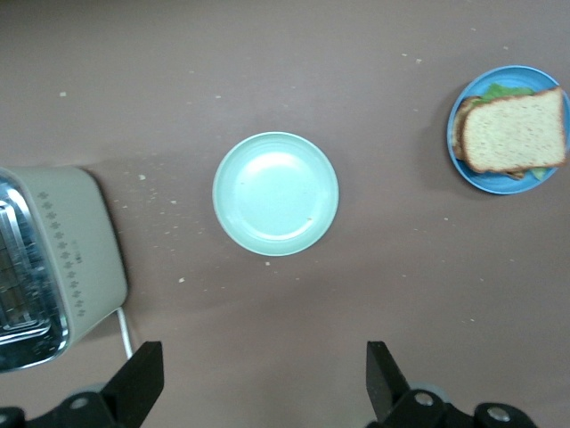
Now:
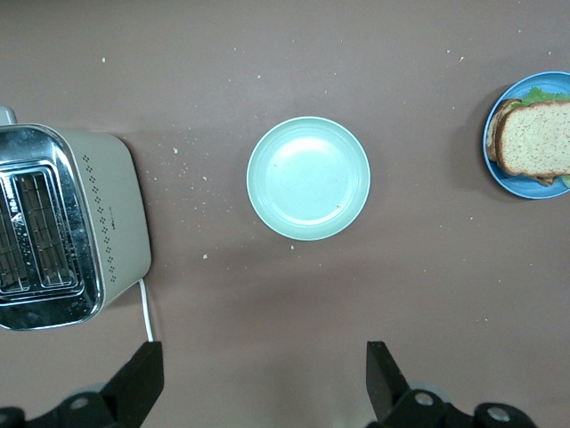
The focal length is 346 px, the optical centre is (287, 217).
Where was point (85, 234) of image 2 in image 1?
[46, 271]
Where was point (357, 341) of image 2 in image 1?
[345, 350]
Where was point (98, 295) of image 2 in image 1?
[64, 332]
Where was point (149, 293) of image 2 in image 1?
[128, 321]
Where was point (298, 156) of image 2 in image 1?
[265, 172]
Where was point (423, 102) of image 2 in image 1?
[384, 107]
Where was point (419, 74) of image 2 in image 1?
[377, 80]
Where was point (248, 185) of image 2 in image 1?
[216, 206]
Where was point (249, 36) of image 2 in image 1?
[205, 58]
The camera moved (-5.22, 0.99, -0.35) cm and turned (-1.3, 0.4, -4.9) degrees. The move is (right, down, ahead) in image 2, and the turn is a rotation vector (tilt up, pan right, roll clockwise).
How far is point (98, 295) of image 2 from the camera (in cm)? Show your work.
Same point in image 1: (64, 332)
Lens distortion: small
With the camera's turn undone = (64, 332) rotated by (1.3, -0.4, 4.9) degrees = (53, 304)
Parallax in x = 53 - 98 = -45 px
Pixels from centre = 53 - 287 = -234 px
Depth = (focal length * move right - pixels from centre * move ahead) / parallax = (346 * (-5.22) - (-234) * (-0.35)) / (-45) = (-1806.12 - 81.9) / (-45) = -1888.02 / (-45) = 42.0 cm
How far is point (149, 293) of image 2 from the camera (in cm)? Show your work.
Same point in image 1: (128, 321)
Lens distortion: small
With the camera's turn undone = (128, 321) rotated by (1.3, -0.4, 4.9) degrees = (118, 299)
Parallax in x = 118 - 149 = -31 px
Pixels from centre = 118 - 287 = -169 px
Depth = (focal length * move right - pixels from centre * move ahead) / parallax = (346 * (-5.22) - (-169) * (-0.35)) / (-31) = (-1806.12 - 59.15) / (-31) = -1865.27 / (-31) = 60.2 cm
